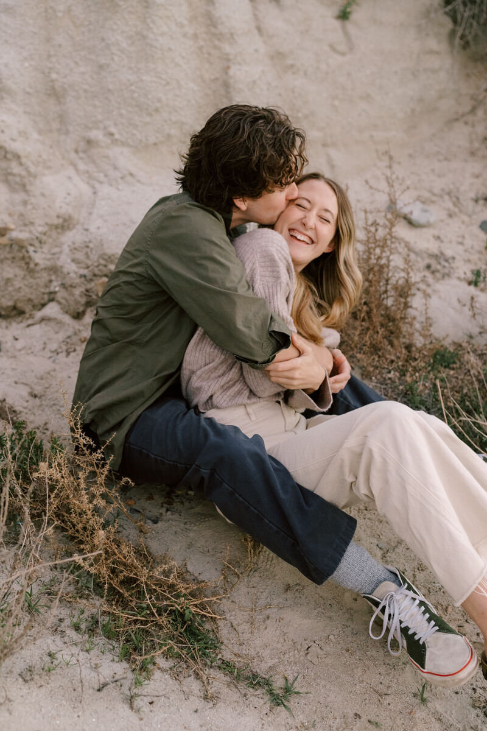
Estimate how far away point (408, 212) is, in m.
4.629
